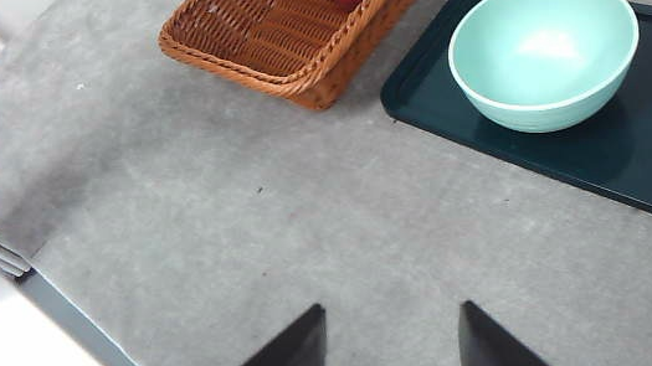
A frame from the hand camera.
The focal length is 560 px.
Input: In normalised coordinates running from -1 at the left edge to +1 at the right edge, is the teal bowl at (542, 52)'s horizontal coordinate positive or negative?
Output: positive
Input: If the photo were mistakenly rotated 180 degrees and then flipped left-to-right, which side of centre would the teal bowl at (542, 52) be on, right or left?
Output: right
